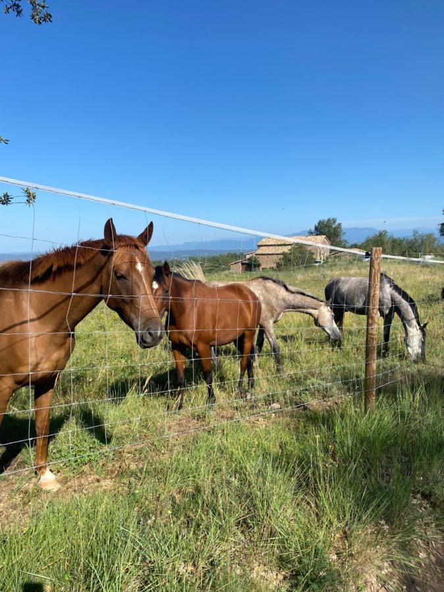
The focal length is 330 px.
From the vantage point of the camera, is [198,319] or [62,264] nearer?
[62,264]

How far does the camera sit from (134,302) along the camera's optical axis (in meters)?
2.62

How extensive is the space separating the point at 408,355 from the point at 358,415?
3.65 m

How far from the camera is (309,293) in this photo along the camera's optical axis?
6980 mm

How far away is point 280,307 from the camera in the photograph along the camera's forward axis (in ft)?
23.0

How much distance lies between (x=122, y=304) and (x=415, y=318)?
19.5ft

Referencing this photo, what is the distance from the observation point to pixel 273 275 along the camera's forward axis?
798cm

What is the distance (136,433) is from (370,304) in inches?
113

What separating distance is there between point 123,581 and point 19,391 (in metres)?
3.59

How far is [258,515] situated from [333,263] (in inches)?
279

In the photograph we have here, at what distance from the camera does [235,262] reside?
411cm

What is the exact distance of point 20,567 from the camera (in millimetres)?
1698

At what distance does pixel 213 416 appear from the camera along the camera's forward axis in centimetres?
400

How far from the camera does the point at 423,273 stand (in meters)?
13.8

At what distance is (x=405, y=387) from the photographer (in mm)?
4254

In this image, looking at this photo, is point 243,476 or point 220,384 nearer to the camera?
point 243,476

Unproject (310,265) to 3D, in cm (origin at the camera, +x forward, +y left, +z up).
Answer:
(475, -128, 44)

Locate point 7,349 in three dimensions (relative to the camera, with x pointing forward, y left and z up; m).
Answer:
(2.32, 1.51, -0.38)

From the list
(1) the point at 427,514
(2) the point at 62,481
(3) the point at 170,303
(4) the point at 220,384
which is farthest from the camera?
(4) the point at 220,384

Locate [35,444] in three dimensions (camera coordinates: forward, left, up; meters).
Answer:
(3.33, 1.89, -1.50)

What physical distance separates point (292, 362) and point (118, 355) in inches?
126

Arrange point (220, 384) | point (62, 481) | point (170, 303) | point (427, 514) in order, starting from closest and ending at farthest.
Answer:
1. point (427, 514)
2. point (62, 481)
3. point (170, 303)
4. point (220, 384)
